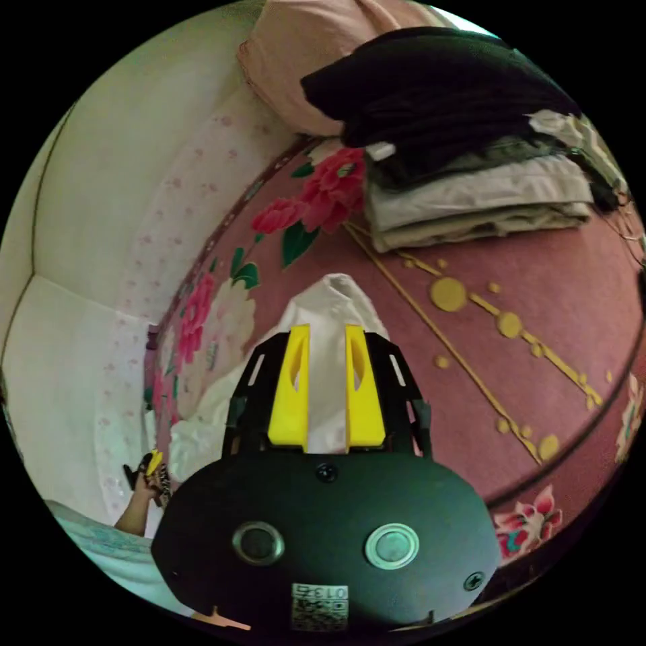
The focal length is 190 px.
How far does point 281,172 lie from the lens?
895 mm

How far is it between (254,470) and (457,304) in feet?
0.995

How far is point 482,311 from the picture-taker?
21.5 centimetres

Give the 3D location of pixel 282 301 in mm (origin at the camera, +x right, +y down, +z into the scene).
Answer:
(-113, -76, 484)

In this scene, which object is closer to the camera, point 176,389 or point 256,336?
point 256,336

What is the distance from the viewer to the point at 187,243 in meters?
1.343

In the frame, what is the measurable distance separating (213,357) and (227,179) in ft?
4.495

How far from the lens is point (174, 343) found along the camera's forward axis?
116.1 cm

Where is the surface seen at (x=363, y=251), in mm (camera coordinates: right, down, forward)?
(79, -167, 376)

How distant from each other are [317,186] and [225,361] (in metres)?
0.710

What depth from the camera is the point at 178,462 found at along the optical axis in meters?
0.622

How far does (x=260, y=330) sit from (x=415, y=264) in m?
0.412

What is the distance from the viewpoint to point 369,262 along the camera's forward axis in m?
0.359

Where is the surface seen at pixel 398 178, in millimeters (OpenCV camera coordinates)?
(104, -215, 207)

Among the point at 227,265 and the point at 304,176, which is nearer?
the point at 304,176

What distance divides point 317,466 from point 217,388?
1.959 feet

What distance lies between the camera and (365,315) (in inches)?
11.84

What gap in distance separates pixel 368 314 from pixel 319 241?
0.288 m

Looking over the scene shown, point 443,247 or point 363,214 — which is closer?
point 443,247

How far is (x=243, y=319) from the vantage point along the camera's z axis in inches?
22.71

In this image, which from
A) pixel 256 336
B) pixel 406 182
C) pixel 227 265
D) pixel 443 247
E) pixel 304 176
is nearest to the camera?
pixel 406 182

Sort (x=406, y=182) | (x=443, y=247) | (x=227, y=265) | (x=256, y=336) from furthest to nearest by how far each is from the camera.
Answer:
(x=227, y=265) → (x=256, y=336) → (x=443, y=247) → (x=406, y=182)

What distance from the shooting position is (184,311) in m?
1.217
